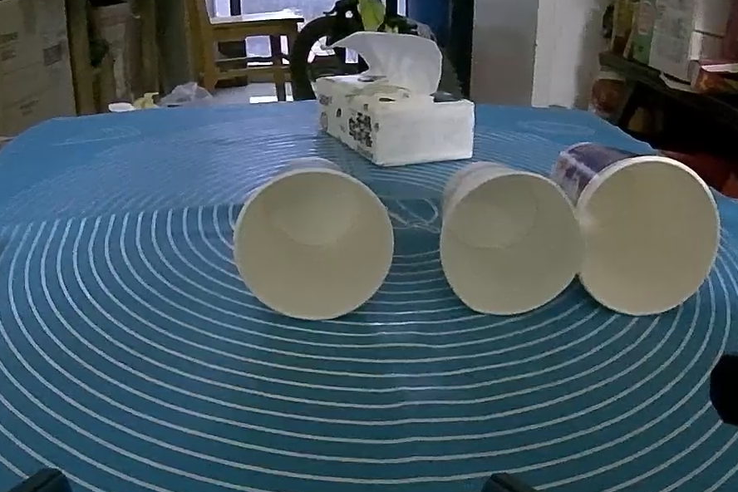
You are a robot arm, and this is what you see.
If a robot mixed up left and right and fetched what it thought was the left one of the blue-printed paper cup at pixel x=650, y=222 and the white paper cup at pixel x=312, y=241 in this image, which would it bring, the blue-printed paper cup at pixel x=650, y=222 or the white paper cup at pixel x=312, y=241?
The blue-printed paper cup

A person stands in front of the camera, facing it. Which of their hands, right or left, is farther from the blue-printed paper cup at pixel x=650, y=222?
Right

